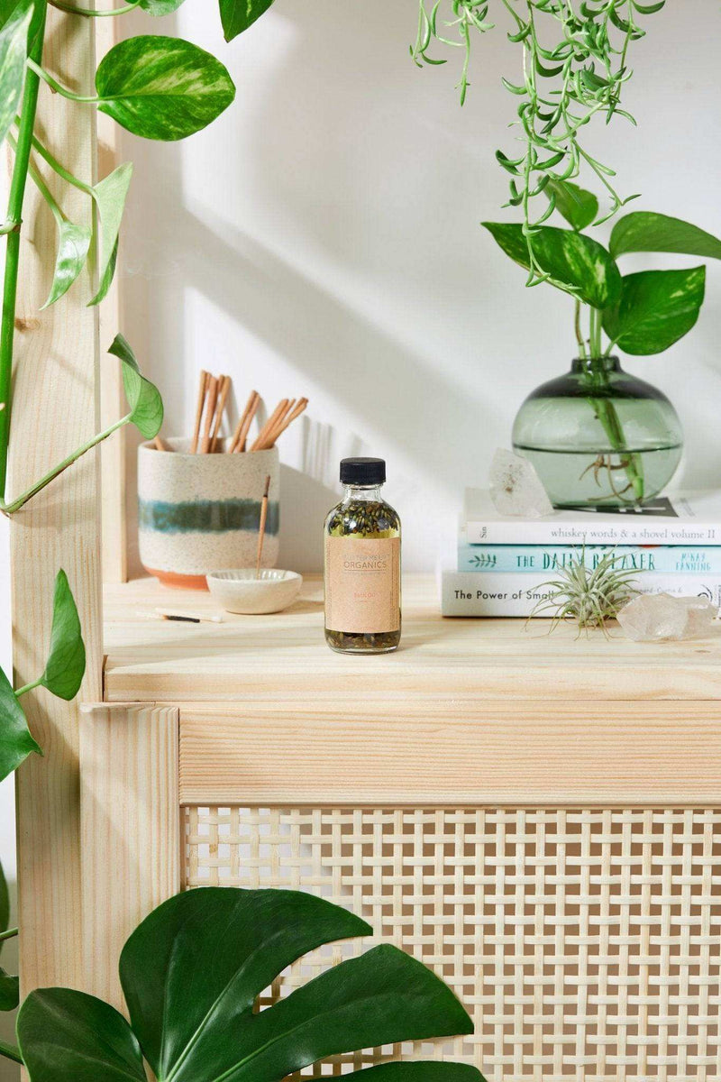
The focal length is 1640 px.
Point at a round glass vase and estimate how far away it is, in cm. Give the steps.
Location: (599, 437)
Opposite edges: (516, 417), (679, 454)
Span in the image = sqrt((679 - 516)^2 + (454 - 417)^2) = 167 px
Actual span: about 11.0 cm
Distance = focal length * actual span / span in the image = 1640 * 11.0 / 167 = 108.0 cm
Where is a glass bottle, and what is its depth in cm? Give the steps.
Location: (363, 564)
Opposite edges: (363, 459), (363, 651)
Span in the image = 651 - 459 = 192 px
Actual span: about 11.2 cm
Distance = focal length * actual span / span in the image = 1640 * 11.2 / 192 = 95.7 cm
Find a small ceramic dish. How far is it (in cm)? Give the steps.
Location: (254, 590)
Opposite edges: (207, 588), (299, 590)
Span in the image = sqrt((299 - 207)^2 + (590 - 588)^2) = 92 px
Actual span: about 5.8 cm
Distance = focal length * actual span / span in the image = 1640 * 5.8 / 92 = 103.4 cm
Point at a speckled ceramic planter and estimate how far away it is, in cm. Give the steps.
Location: (204, 510)
Opposite edges: (140, 535), (279, 483)
Span in the image = sqrt((279 - 140)^2 + (535 - 483)^2) = 148 px
Actual span: about 9.9 cm
Distance = focal length * actual span / span in the image = 1640 * 9.9 / 148 = 109.7 cm
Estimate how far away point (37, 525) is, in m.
0.920
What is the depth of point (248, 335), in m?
1.166
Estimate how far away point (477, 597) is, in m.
1.036
